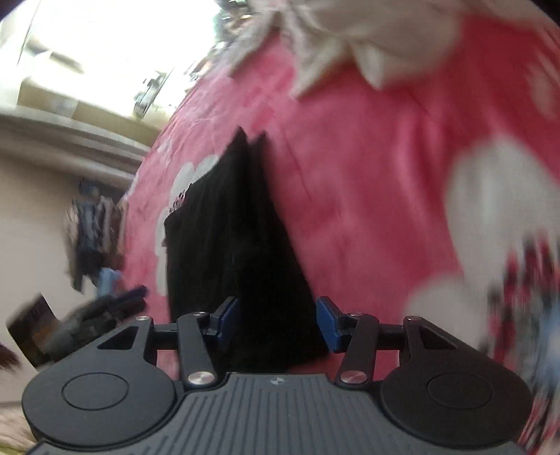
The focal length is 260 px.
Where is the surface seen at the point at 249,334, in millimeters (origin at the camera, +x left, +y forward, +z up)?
(24, 215, -83)

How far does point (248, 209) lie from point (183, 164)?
33.2 centimetres

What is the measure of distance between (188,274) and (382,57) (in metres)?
0.32

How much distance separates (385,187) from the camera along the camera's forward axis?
0.575ft

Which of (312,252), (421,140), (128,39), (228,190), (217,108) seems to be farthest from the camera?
(128,39)

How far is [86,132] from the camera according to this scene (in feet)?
4.49

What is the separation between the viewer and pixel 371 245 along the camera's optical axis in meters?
0.17

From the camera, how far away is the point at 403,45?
152mm

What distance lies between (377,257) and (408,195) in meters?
0.05

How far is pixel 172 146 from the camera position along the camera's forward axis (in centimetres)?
59.6

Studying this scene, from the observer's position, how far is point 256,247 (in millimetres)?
217

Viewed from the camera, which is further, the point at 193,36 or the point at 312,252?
the point at 193,36

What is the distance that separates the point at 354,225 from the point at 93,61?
287.5 cm

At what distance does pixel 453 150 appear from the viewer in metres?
0.14

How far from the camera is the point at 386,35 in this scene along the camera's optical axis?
6.01 inches

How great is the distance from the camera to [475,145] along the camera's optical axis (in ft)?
0.42

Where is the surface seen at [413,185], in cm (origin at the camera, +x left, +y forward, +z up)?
(-9.4, 15.9, 3.7)

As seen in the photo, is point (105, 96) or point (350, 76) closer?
point (350, 76)

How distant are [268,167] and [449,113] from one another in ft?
0.64

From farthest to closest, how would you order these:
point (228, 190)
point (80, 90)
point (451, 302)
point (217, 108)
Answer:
point (80, 90)
point (217, 108)
point (228, 190)
point (451, 302)

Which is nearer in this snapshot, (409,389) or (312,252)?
(409,389)

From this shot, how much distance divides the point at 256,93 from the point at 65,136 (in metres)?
1.75

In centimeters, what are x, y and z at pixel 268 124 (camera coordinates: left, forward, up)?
(1.1, 31.2, 14.7)
